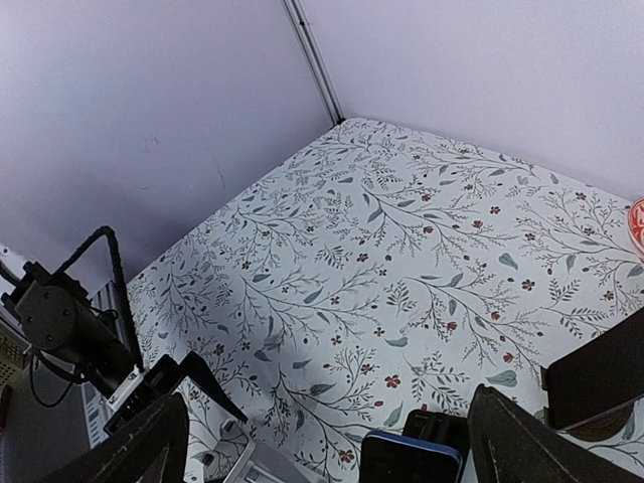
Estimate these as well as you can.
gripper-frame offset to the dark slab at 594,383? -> You'd move 9 inches to the right, 4 inches down and 3 inches forward.
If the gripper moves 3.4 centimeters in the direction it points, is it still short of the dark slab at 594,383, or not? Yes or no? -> Yes
